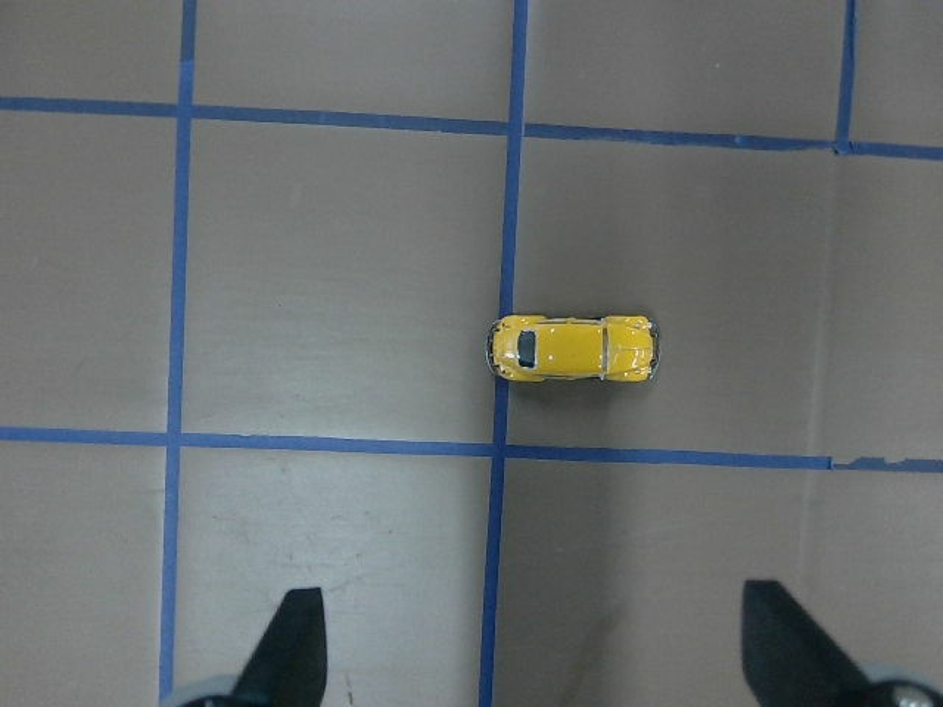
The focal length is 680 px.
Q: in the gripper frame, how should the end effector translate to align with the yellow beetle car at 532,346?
Right by 25 millimeters; up by 28 millimeters
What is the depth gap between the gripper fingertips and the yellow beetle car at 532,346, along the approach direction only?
About 325 millimeters
